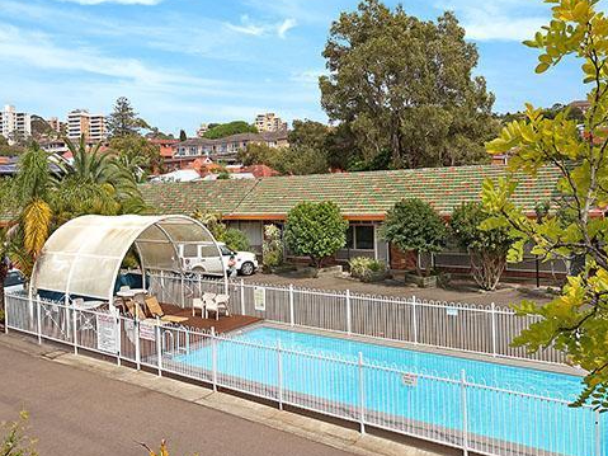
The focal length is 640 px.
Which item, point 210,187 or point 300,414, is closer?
point 300,414

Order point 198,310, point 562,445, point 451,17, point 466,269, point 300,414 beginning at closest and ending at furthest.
point 562,445 < point 300,414 < point 198,310 < point 466,269 < point 451,17

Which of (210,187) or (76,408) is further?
(210,187)

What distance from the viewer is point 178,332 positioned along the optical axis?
1465 centimetres

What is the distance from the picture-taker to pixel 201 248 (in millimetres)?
26436

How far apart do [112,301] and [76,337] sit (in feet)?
4.76

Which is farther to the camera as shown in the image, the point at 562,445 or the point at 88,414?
the point at 88,414

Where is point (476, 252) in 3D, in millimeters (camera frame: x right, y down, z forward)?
(6813, 924, 25620)

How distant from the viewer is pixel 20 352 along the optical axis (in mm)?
16662

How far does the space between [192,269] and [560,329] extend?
71.8ft

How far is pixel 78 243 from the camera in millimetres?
17719

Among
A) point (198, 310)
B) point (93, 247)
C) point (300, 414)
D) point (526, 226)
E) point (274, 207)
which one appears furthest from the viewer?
point (274, 207)

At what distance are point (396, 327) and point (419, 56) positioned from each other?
3131 centimetres

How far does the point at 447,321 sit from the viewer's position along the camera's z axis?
51.9ft

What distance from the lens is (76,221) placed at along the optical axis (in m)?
18.8

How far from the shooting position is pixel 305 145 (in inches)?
2026

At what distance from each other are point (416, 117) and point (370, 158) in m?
5.64

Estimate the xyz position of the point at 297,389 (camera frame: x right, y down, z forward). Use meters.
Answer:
(-0.13, 3.02, 12.27)

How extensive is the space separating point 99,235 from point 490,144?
51.7 ft

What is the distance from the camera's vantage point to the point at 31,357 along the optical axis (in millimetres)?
16194

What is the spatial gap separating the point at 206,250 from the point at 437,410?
16237 mm

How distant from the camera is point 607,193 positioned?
332 centimetres

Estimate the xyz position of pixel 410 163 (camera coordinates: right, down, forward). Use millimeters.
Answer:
(7656, -4691, 45999)
